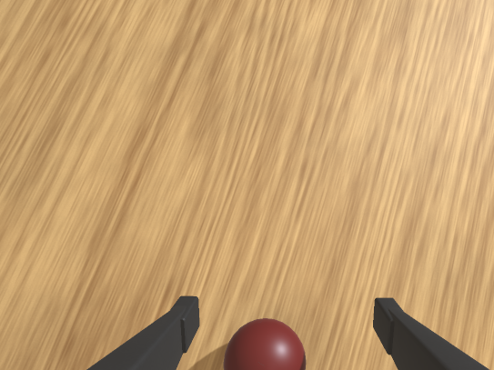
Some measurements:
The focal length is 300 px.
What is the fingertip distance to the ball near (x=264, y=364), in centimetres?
2.5 cm from the fingertips.
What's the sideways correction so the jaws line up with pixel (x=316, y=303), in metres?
Probably 0.019 m to the right.
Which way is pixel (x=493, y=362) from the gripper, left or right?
Right, as far as I can tell.
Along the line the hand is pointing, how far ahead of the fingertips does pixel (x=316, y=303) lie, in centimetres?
Close to 4.2 cm.
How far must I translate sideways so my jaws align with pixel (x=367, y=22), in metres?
0.062 m to the right.
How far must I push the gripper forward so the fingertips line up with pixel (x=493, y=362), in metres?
That'd be 0.040 m.
